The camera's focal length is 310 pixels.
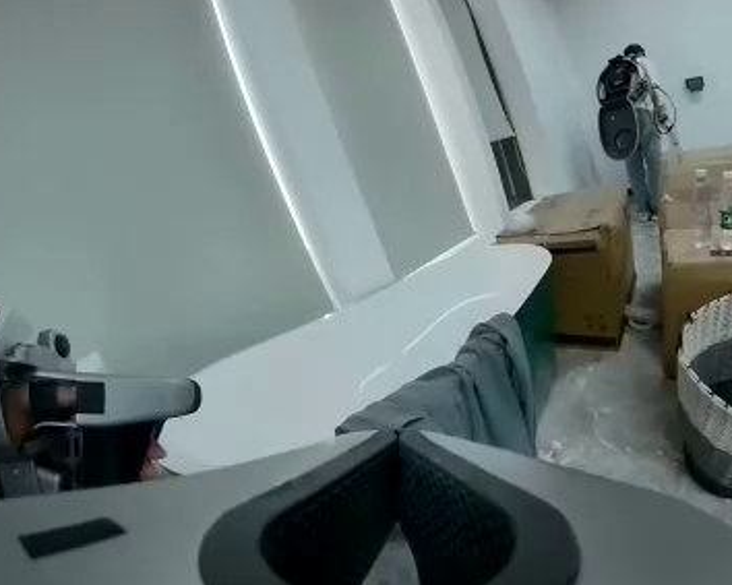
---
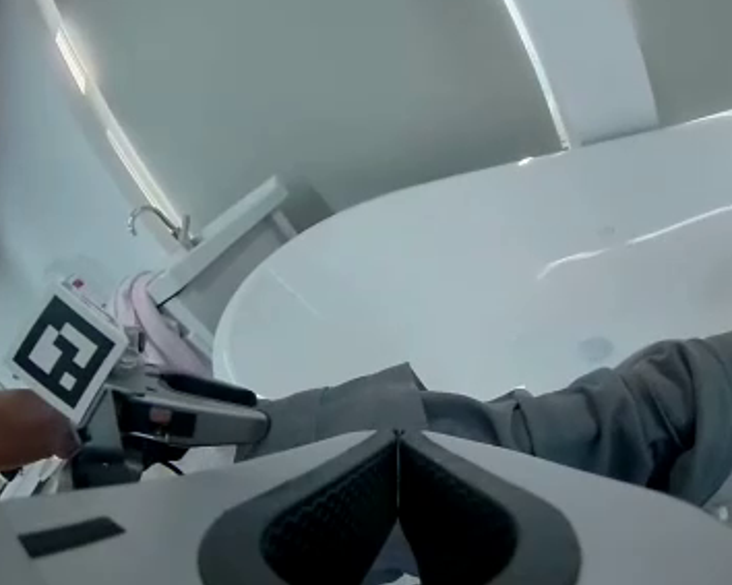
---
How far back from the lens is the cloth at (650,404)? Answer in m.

0.15 m

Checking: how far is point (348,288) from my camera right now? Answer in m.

0.75 m

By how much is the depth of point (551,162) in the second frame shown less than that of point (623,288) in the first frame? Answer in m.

0.38 m

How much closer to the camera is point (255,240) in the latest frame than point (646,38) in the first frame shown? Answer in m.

0.83 m

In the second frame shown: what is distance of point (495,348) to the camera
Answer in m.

0.76 m

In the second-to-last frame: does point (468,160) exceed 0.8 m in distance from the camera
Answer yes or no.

yes

